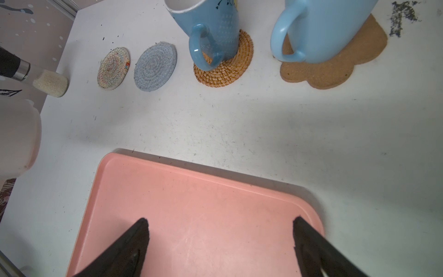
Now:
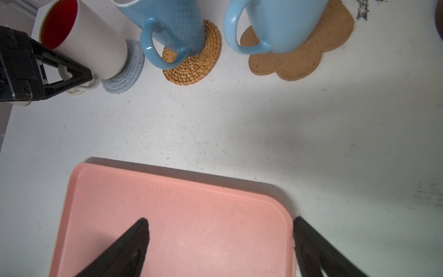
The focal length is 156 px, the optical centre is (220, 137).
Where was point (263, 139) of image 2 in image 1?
[291, 142]
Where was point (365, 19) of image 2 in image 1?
[398, 36]
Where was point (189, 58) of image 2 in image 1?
[221, 63]
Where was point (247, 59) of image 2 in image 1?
[279, 66]
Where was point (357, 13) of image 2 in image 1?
[390, 30]
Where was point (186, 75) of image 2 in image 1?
[217, 78]
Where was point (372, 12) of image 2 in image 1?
[405, 30]
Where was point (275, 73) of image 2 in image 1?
[305, 81]
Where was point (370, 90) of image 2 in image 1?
[403, 103]
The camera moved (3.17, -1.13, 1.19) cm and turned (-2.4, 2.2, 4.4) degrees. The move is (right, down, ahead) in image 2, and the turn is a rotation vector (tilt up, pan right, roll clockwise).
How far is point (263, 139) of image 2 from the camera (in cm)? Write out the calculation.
Match in image 1: (291, 142)
Lens distortion: small
Without the rotation = (291, 142) rotated by (2.4, -2.2, -4.4) degrees = (284, 130)
Parallax in x = 284 - 263 = 21 px
Pixels from centre = 284 - 220 = 64 px
Depth = (focal length * move right - pixels from centre * move ahead) / parallax = (156 * 3.17 - 64 * 1.19) / 21 = (494.52 - 76.16) / 21 = 418.36 / 21 = 19.9 cm
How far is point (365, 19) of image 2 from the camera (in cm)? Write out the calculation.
Match in image 1: (398, 36)
Lens distortion: small, but non-square pixels can throw off triangulation
Estimated depth: about 17.5 cm
